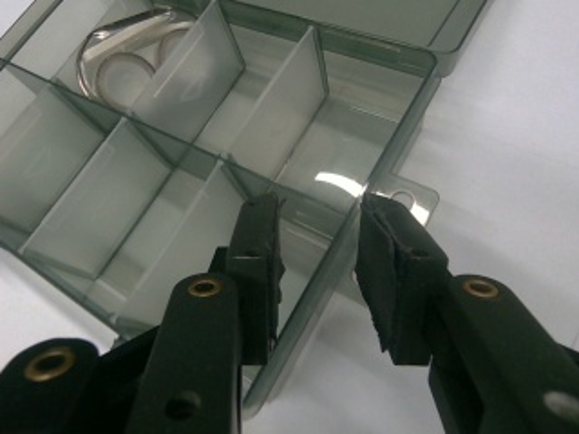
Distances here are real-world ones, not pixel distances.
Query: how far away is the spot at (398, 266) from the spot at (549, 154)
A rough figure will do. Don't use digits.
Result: twelve centimetres
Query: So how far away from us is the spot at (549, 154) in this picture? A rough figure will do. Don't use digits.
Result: fifteen centimetres
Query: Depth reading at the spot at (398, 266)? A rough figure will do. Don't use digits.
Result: seven centimetres
